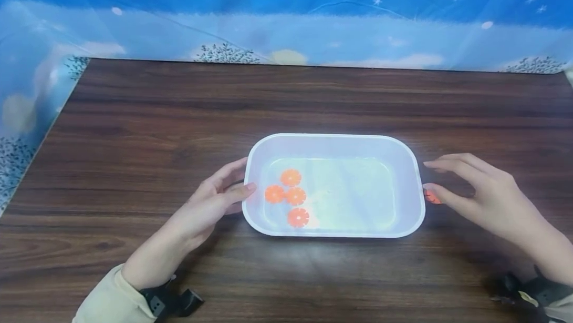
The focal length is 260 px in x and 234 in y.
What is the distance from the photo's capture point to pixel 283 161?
0.43 m

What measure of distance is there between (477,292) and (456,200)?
0.17 meters

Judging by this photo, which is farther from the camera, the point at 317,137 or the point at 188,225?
the point at 317,137

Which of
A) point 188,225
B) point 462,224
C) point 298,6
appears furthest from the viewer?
point 298,6

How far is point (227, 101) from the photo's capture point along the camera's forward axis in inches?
19.78

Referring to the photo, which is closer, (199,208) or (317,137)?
(199,208)

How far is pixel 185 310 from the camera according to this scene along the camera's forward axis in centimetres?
33.9

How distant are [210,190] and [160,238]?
7.8 cm

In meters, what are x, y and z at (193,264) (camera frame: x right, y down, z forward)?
(-0.130, 0.161, 0.389)

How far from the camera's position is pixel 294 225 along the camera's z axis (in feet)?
1.31

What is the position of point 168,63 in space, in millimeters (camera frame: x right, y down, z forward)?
(-240, -222, 554)

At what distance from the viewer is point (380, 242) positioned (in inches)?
15.44

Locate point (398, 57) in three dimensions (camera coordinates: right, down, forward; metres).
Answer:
(0.222, -0.230, 0.500)

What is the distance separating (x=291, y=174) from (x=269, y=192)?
1.95 inches

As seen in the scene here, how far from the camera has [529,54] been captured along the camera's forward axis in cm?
47.3

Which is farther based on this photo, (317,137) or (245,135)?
(245,135)

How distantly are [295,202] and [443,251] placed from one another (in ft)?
0.77

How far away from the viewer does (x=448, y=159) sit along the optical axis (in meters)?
0.31

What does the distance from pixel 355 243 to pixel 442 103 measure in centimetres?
33.9

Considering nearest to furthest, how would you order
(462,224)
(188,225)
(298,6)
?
1. (188,225)
2. (462,224)
3. (298,6)

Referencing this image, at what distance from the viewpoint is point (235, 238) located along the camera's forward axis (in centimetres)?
39.7

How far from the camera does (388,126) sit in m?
0.46

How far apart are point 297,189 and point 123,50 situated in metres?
0.46
